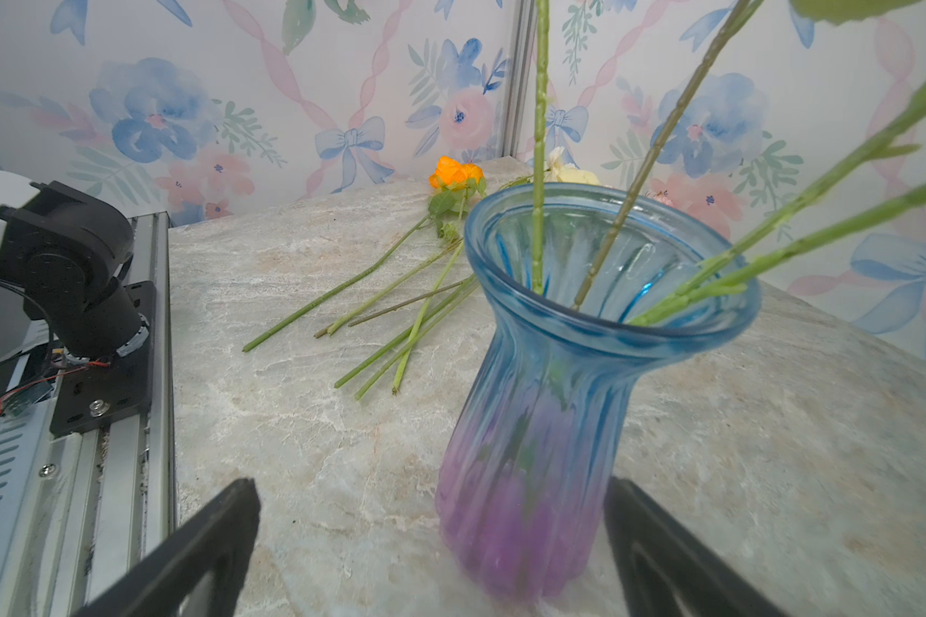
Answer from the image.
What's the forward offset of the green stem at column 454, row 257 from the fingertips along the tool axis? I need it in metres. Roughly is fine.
around 0.43m
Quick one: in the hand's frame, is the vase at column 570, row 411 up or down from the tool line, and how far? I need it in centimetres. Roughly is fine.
2cm down
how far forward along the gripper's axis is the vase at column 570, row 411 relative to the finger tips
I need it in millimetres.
around 52mm
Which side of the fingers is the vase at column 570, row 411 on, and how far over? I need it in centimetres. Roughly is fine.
6cm right
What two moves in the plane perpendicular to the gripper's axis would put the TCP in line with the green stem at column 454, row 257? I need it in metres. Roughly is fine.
0.04m right; 0.11m down
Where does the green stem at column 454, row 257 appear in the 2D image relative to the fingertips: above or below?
above
